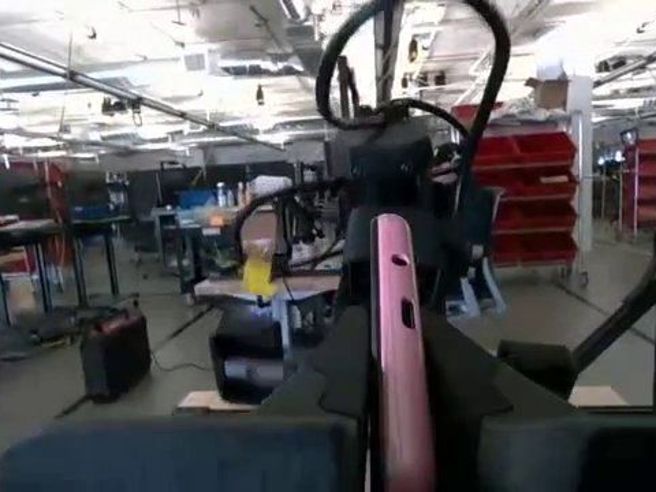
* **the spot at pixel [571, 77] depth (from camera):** 13 feet
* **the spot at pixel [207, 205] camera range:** 14 feet
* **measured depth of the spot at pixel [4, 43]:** 12 feet
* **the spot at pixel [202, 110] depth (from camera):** 16 feet
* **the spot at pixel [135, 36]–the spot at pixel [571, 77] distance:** 13 feet
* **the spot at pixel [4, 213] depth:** 12 feet
